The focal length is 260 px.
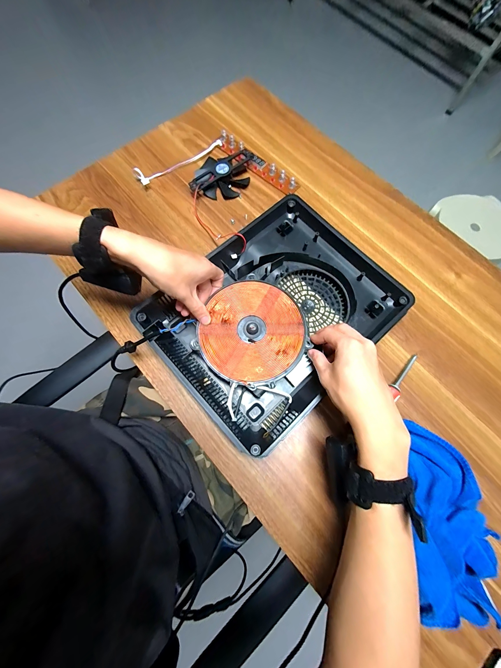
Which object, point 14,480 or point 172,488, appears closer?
point 14,480

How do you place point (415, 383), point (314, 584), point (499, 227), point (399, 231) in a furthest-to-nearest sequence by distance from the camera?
point (499, 227), point (399, 231), point (415, 383), point (314, 584)

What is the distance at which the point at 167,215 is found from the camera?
1.614 feet

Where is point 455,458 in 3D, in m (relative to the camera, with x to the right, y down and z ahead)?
(0.269, 0.164, 0.339)

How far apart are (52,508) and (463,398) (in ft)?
1.83

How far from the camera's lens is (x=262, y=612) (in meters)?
0.41

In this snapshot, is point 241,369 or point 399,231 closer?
point 241,369

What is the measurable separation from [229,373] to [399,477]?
22.0 centimetres

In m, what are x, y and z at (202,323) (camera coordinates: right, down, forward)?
(-0.068, -0.016, 0.372)

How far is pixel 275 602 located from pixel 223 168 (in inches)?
29.82

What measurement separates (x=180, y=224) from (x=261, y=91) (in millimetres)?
428

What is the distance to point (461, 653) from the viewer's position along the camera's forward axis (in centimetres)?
32.2

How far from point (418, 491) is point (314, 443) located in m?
0.14

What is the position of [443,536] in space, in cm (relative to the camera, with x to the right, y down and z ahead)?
(21.4, 22.5, 28.6)

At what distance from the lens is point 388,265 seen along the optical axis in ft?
1.55

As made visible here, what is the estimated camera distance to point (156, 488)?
1.371ft

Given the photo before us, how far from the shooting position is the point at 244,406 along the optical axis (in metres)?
0.38

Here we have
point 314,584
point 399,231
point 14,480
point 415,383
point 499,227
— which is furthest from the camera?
point 499,227

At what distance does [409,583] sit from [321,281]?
0.38m

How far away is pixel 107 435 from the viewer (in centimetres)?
42.3

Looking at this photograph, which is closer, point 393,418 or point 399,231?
point 393,418

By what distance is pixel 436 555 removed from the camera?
0.28 meters

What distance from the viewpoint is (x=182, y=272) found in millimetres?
315
